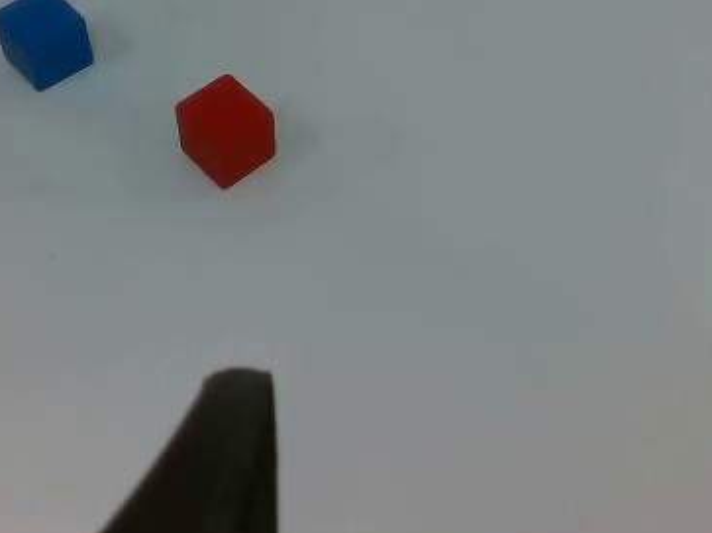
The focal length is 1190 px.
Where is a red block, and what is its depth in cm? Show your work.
Position in the image: (224, 120)
Opposite edges: (200, 90), (253, 169)
Size in pixels = sqrt((253 - 200)^2 + (169 - 90)^2) = 95 px
Actual size ≈ 3.9 cm
Depth = focal length * actual size / size in pixels = 1190 * 3.9 / 95 = 48.9 cm
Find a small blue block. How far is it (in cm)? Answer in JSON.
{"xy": [42, 32], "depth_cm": 51.2}
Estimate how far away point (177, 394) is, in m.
0.428
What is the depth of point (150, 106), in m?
0.518
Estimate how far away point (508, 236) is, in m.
0.468
